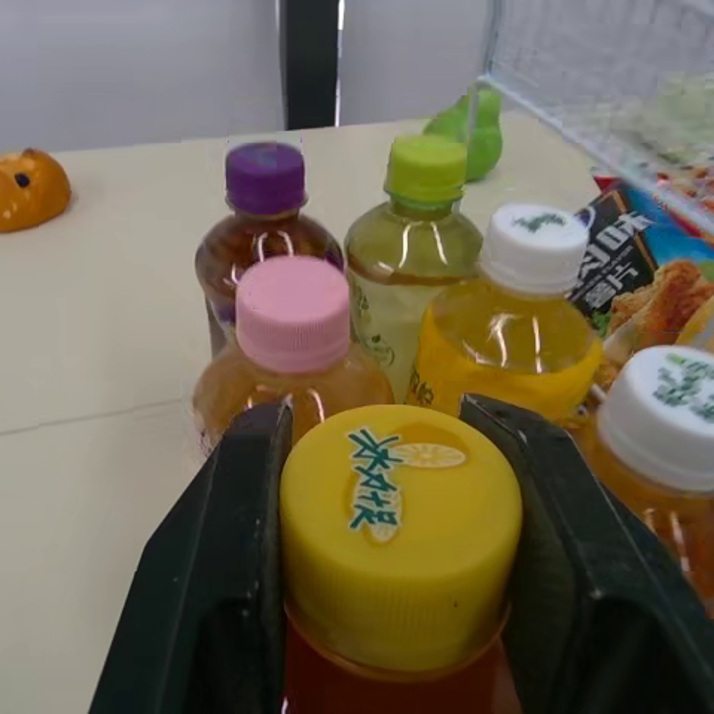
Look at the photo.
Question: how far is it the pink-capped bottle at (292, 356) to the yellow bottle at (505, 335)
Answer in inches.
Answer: 2.9

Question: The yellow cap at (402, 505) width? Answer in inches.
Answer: 1.1

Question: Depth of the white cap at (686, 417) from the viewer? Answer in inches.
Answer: 4.6

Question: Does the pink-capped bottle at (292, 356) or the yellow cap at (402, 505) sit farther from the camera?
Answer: pink-capped bottle

